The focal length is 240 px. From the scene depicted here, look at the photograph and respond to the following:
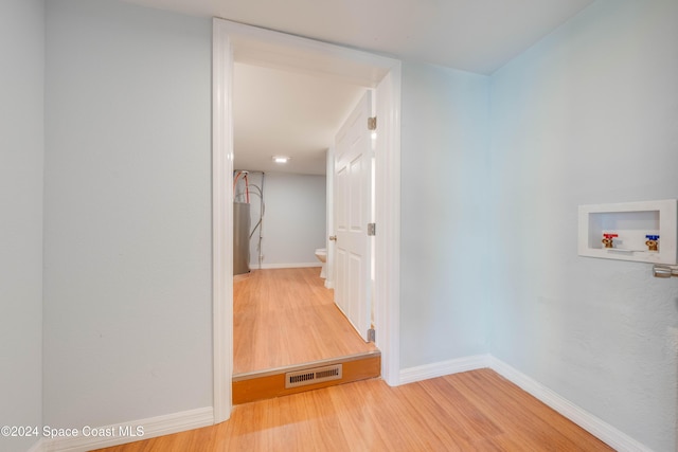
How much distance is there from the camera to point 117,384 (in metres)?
1.09

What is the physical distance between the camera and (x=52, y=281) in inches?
40.1

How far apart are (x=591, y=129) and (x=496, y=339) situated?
1325mm

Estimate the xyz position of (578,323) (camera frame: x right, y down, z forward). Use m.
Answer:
(1.18, 0.48, 1.18)

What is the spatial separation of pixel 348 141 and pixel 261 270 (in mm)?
3427

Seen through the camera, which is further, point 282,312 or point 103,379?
point 282,312

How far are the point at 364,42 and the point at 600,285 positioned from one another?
5.56 ft

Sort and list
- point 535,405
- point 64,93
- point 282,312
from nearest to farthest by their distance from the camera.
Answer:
point 64,93 → point 535,405 → point 282,312

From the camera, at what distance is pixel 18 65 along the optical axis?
90 cm

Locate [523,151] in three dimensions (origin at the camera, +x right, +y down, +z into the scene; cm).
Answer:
(111, -44, 144)

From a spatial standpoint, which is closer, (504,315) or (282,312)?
(504,315)

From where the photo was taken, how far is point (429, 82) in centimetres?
154

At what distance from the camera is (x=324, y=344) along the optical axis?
5.63 ft

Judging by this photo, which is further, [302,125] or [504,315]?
[302,125]

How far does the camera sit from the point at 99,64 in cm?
107

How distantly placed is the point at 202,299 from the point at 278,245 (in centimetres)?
386

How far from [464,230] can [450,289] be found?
0.41 metres

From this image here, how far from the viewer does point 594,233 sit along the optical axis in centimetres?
113

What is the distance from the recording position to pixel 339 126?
262cm

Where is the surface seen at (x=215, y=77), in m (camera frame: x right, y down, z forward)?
(-0.61, -0.73, 1.18)

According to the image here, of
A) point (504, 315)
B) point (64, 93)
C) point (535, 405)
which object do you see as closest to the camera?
point (64, 93)

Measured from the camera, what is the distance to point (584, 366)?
1.16m

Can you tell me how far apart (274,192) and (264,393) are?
13.3ft
